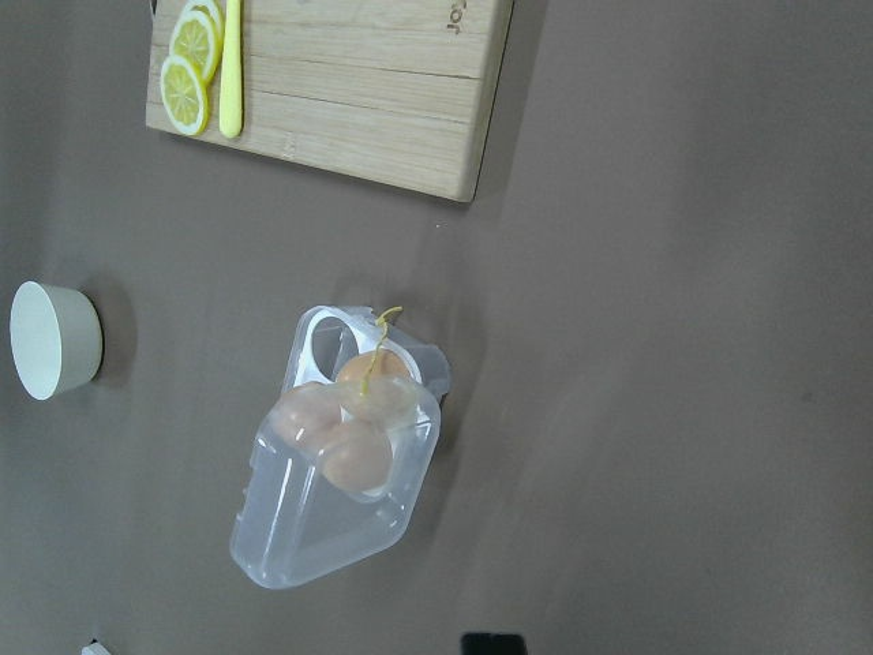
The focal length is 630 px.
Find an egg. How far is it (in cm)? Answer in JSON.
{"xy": [356, 460], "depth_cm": 28.3}
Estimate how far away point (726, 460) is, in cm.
29.2
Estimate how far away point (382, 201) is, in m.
0.403
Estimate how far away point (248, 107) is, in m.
0.447
